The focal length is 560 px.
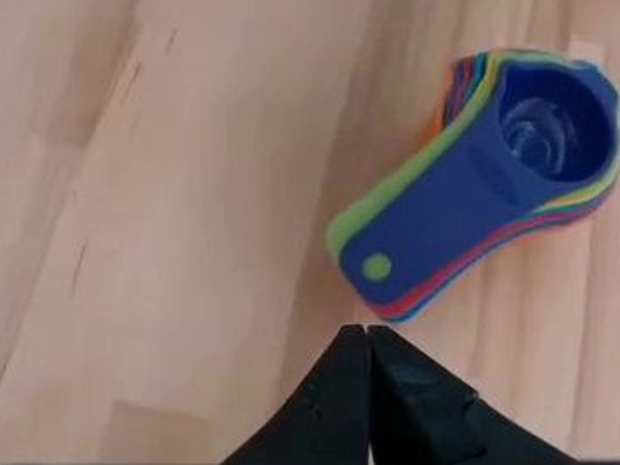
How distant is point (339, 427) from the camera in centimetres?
6.5

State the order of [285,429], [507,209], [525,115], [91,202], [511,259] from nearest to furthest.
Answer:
[285,429], [507,209], [525,115], [91,202], [511,259]

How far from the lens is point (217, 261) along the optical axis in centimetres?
25.8

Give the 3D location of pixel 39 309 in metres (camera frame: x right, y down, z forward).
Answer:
(-0.115, 0.033, 0.239)

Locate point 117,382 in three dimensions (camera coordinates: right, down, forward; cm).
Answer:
(-8.1, 6.4, 23.7)

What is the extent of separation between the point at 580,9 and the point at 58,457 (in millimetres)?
361

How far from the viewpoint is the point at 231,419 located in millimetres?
240

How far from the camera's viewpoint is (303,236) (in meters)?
0.27

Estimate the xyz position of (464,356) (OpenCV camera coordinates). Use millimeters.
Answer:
(74, 59, 265)

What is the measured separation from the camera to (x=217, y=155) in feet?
0.89

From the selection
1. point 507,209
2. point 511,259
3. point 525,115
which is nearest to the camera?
point 507,209

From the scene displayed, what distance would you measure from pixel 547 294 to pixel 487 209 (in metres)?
0.10

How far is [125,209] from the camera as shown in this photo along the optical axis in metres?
0.26

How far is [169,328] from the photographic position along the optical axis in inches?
9.68

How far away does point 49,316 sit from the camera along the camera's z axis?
0.24 meters

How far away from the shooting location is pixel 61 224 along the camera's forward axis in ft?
0.82

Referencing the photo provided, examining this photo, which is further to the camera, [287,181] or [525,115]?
[287,181]

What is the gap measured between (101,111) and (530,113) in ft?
0.63

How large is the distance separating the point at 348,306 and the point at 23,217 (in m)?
0.15

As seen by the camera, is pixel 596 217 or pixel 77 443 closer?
pixel 77 443

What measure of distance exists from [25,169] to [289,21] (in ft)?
0.49

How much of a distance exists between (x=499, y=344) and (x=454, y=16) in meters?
0.18

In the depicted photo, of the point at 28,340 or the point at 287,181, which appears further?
the point at 287,181
